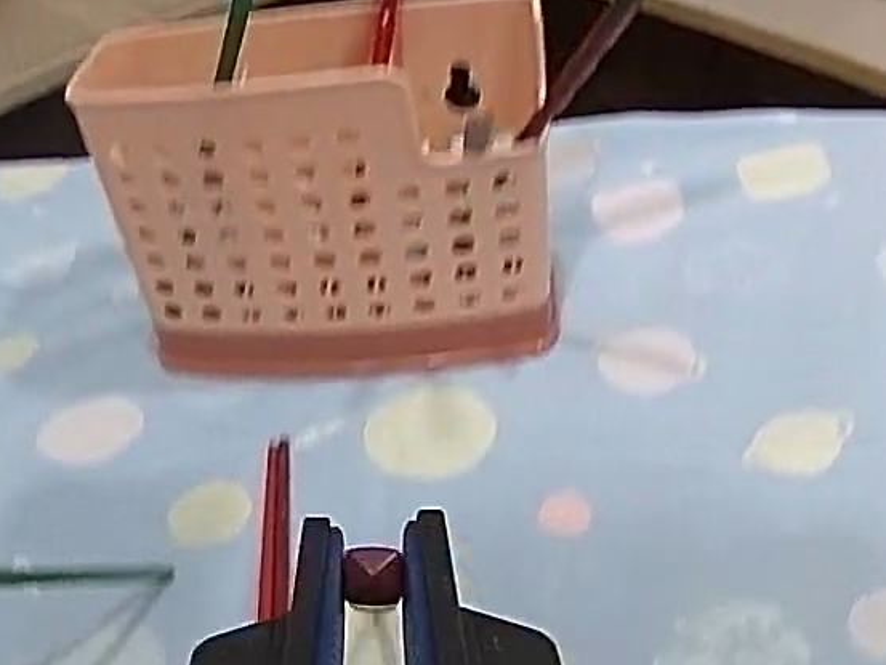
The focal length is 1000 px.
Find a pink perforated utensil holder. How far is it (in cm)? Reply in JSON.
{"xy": [303, 223], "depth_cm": 39.8}
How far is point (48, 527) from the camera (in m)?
0.392
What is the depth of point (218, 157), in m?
0.382
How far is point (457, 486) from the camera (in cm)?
38.2
